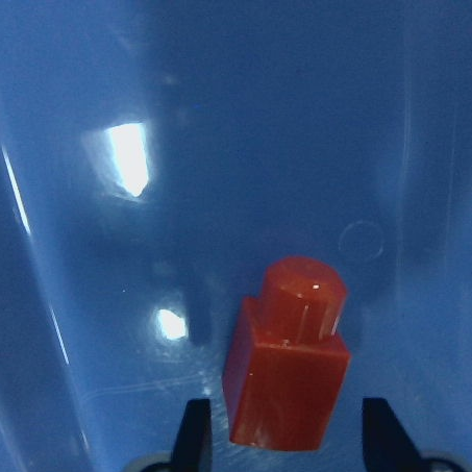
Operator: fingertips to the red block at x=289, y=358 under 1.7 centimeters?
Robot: no
